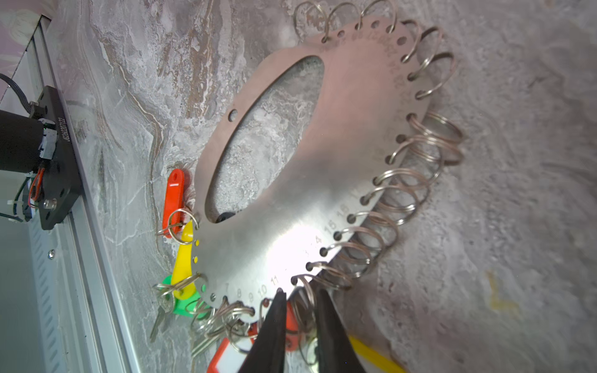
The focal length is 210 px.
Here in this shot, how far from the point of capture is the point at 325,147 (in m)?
0.107

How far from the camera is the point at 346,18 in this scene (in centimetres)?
12.1

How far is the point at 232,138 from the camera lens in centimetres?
14.9

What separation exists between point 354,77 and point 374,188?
0.182 ft

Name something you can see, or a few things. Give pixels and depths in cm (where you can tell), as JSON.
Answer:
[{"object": "orange-red tag", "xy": [173, 194], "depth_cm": 16.0}, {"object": "green tag", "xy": [179, 304], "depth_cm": 14.1}, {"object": "yellow tag", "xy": [184, 256], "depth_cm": 14.3}, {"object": "small silvery key", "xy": [162, 311], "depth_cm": 15.8}, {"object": "keyring", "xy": [339, 154]}]

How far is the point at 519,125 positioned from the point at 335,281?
0.324ft

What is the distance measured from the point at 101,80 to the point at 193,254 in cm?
25.2

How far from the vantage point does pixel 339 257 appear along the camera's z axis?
0.103 m

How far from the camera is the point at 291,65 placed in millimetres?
133

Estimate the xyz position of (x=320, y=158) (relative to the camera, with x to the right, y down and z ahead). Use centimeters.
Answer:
(1.1, -1.4, 10.7)

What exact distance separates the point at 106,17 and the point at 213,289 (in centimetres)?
34.7

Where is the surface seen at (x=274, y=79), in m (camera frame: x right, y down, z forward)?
(-0.015, -0.066, 0.138)

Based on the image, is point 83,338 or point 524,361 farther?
point 83,338

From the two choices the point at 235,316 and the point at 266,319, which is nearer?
the point at 266,319

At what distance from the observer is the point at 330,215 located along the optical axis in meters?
0.098

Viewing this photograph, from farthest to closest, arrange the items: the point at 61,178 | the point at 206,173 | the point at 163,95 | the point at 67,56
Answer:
the point at 67,56
the point at 61,178
the point at 163,95
the point at 206,173

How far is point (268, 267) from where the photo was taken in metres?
0.108

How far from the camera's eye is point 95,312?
19.5cm
